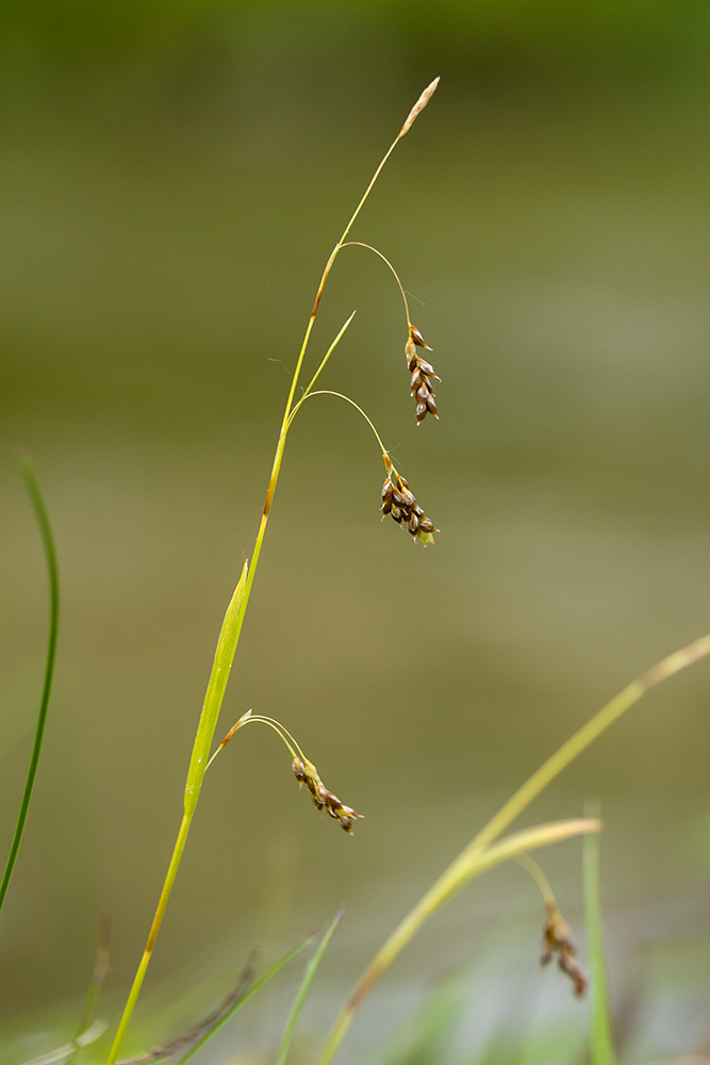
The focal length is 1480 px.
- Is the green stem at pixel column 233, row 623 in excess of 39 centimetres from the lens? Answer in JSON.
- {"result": false}
